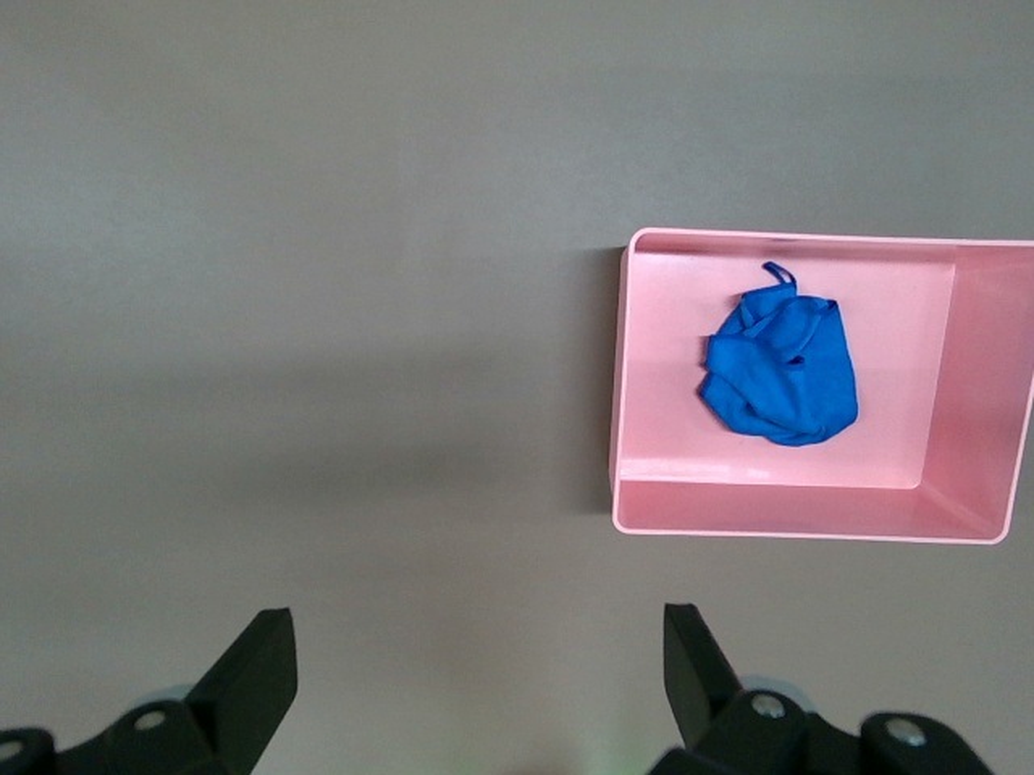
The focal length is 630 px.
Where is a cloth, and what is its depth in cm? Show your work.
Position in the image: (781, 372)
Edge pixels: (724, 321), (855, 418)
Apparent size = √((855 - 724)² + (418 - 321)²) = 163 px
True size ≈ 14.4 cm
Depth = focal length · true size / apparent size = 630 · 14.4 / 163 = 55.7 cm
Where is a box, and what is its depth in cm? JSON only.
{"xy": [939, 310], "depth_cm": 56.7}
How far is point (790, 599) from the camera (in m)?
0.628
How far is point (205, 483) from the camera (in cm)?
61.3
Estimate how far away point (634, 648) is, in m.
0.642
